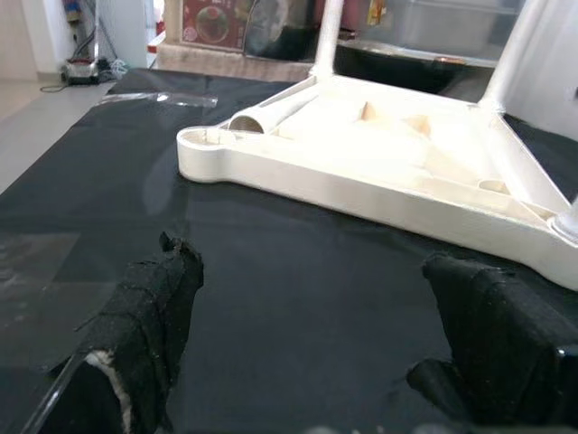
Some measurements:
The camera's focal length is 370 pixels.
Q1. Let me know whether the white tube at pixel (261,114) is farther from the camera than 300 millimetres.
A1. yes

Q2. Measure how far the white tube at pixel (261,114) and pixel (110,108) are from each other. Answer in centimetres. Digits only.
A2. 22

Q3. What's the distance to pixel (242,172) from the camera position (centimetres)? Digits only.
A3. 34

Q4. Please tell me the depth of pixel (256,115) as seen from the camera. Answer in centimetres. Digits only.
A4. 39

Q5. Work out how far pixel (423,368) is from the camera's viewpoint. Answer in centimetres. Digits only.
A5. 9

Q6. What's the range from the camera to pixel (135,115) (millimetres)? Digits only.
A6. 468

